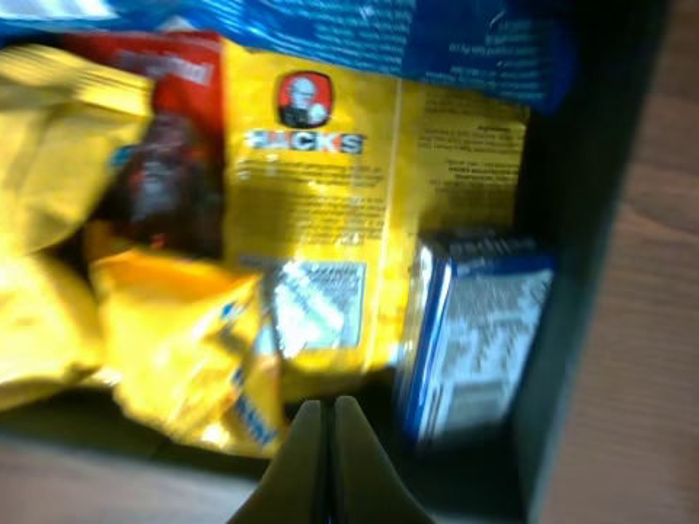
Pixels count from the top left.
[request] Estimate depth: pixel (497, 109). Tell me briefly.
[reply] Roughly 140 mm.
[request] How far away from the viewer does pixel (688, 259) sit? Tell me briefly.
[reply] Somewhere near 191 mm.
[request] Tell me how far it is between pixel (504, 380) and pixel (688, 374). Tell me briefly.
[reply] About 105 mm.
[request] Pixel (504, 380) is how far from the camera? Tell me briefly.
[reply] 154 mm.
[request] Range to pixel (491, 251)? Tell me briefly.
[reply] Around 140 mm.
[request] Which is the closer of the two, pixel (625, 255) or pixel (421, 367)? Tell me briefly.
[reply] Pixel (421, 367), I think.
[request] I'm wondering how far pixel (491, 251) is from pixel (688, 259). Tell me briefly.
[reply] Straight line: 105 mm.
